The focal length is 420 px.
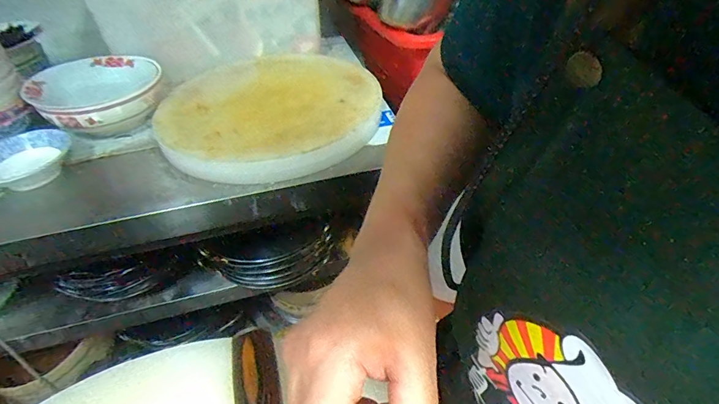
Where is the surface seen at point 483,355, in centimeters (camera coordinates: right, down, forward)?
(6.6, 8.2, 22.4)

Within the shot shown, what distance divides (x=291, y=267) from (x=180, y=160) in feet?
0.925

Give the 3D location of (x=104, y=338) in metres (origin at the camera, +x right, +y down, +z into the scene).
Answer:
(-0.521, 0.280, 0.854)

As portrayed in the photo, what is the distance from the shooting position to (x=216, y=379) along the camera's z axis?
12.83 inches

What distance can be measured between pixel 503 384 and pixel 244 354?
0.179 m

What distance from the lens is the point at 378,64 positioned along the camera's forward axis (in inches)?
37.57

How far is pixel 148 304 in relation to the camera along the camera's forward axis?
831 millimetres

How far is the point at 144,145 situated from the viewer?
0.707m

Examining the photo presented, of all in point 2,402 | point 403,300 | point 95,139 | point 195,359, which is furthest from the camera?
point 2,402

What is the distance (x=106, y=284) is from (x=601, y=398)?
2.597 feet

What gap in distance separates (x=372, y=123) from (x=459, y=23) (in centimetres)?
34.9

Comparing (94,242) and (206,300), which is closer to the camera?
(94,242)

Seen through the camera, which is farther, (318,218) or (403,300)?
(318,218)

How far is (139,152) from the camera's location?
0.688 metres

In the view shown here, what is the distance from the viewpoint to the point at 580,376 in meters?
0.170

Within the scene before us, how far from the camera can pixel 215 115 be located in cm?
71.4

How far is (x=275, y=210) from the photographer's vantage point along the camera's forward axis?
651 mm

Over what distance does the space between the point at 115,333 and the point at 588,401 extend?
3.044 ft

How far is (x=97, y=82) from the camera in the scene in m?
0.752

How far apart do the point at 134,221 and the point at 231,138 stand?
0.593 ft

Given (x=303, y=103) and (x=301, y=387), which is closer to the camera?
(x=301, y=387)

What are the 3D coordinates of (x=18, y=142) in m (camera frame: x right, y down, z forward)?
(-0.520, -0.091, 0.638)

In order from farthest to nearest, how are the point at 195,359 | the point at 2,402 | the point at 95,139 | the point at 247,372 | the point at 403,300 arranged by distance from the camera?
the point at 2,402 > the point at 95,139 > the point at 195,359 > the point at 247,372 > the point at 403,300
